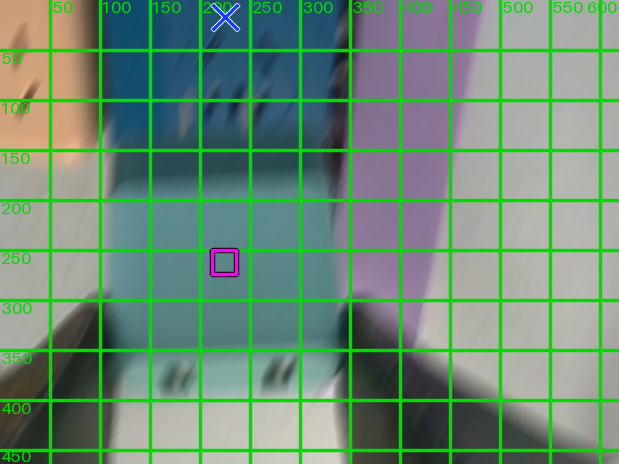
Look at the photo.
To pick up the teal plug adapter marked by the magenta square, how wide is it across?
3.9 centimeters

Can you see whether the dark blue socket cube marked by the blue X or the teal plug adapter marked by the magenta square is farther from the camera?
the dark blue socket cube

